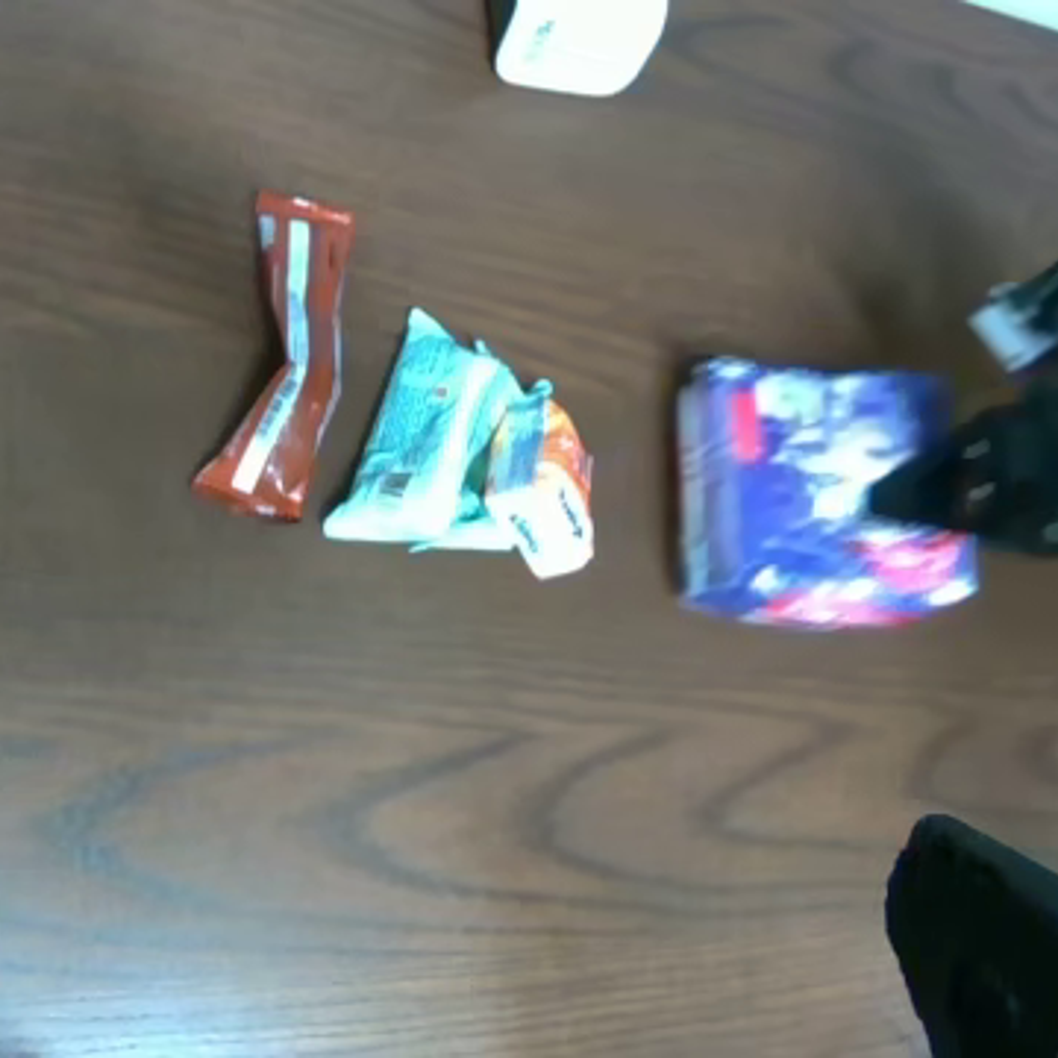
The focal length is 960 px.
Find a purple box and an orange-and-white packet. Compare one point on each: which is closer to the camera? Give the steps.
Purple box: pixel (794, 436), depth ≈ 47.8 cm
Orange-and-white packet: pixel (539, 459), depth ≈ 43.2 cm
Depths: 43.2 < 47.8
Closer: orange-and-white packet
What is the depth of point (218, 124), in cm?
47.8
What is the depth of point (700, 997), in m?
0.460
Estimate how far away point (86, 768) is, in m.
0.393
